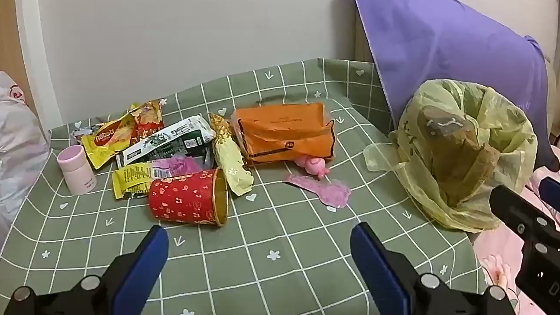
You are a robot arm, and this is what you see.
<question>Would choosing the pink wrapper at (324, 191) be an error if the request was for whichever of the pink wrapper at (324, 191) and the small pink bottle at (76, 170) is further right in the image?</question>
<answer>no</answer>
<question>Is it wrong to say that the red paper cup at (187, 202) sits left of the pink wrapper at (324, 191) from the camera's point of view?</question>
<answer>no</answer>
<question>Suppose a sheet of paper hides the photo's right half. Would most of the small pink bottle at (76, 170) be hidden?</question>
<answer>no</answer>
